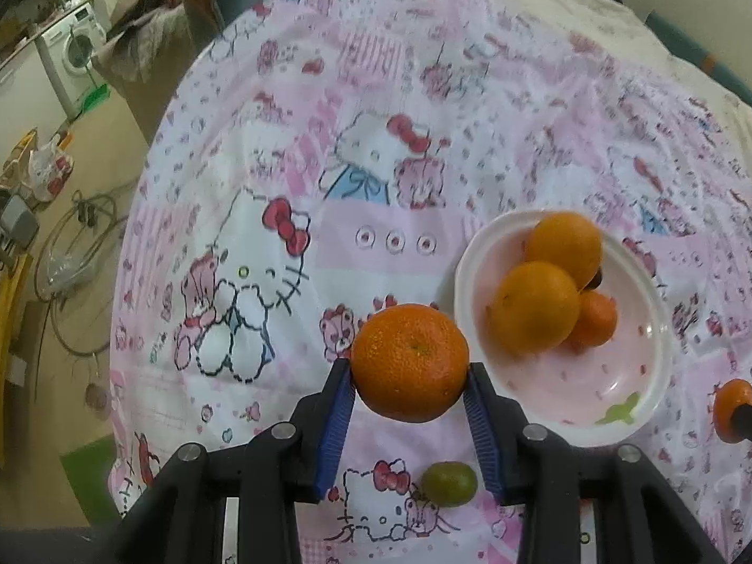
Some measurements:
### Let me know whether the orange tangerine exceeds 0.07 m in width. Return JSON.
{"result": false}

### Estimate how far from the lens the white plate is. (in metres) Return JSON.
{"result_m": 0.196}

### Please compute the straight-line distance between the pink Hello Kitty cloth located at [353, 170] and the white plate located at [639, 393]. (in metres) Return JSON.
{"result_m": 0.295}

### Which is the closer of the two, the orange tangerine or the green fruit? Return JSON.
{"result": "orange tangerine"}

